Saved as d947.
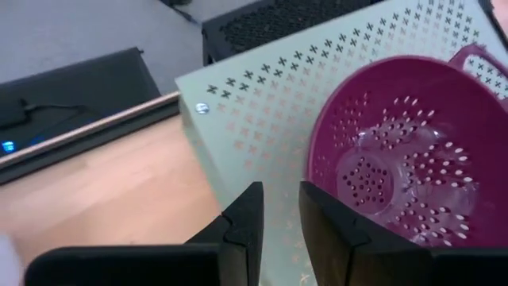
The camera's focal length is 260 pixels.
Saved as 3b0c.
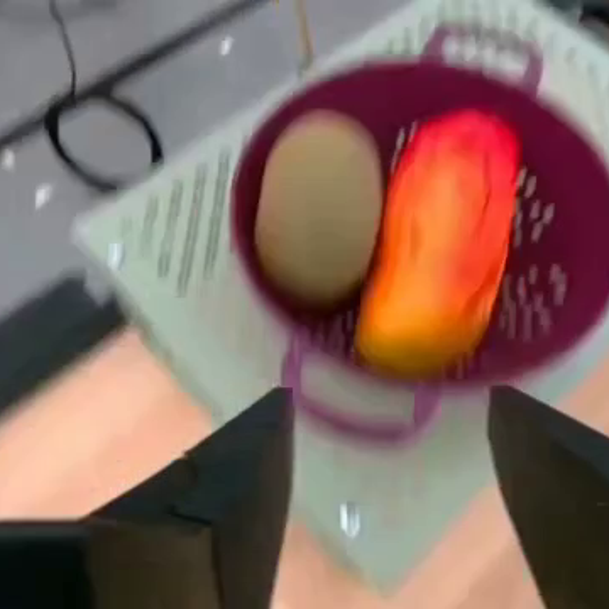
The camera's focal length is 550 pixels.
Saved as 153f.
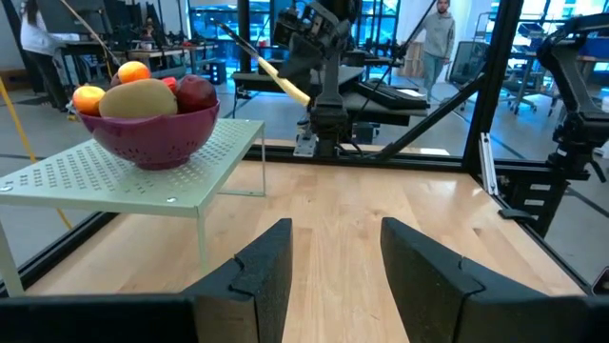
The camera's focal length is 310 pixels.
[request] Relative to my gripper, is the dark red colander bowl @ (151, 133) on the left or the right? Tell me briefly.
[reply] Left, that's it.
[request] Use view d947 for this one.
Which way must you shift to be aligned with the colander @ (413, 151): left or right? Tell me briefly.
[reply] Right, that's it.
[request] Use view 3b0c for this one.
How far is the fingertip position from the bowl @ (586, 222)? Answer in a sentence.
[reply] I estimate 0.154 m.
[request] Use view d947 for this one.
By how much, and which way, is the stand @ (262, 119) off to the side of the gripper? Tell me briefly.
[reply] 0.006 m left, more or less.
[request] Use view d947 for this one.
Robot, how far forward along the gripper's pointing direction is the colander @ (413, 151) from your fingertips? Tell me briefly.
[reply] Close to 0.092 m.
